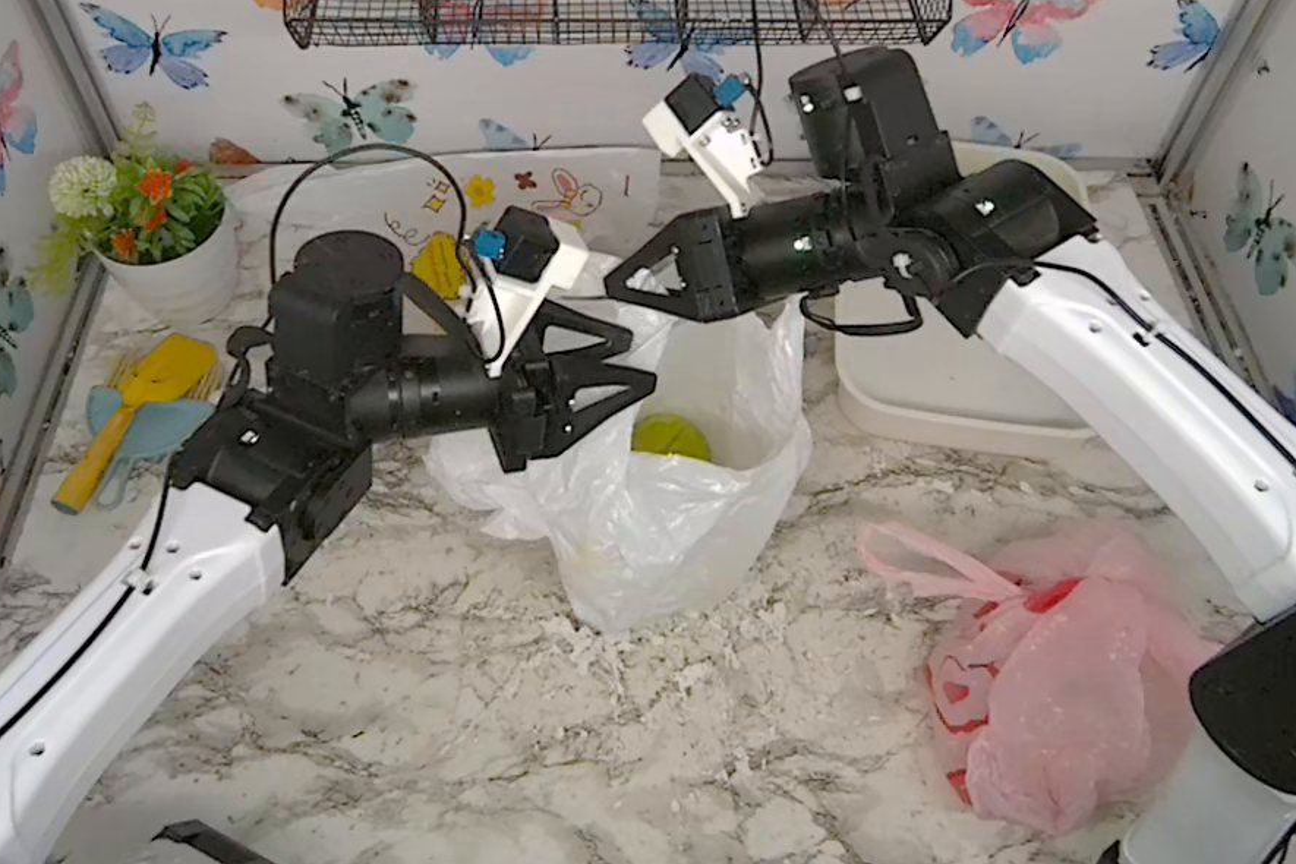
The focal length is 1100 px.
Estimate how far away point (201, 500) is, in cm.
53.4
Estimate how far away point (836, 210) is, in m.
0.626
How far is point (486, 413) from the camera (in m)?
0.636
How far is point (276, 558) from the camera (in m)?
0.537
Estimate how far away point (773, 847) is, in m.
0.804
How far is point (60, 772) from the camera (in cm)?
43.3
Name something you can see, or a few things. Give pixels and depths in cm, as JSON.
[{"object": "potted flower plant", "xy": [148, 218], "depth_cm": 97.6}]
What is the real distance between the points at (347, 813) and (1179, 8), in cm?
106.6
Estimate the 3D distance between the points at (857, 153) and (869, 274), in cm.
7.6
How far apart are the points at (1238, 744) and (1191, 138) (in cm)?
87.5
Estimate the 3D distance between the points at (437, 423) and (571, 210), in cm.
53.5
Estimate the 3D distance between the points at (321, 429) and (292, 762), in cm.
39.0
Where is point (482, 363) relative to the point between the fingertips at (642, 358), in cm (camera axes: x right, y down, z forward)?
-9.4, -0.1, -5.8
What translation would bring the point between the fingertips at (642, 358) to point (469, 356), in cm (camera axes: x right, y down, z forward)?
-10.2, -0.5, -5.7
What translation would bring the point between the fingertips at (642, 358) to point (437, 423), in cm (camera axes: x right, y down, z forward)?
-12.0, 3.3, -6.0
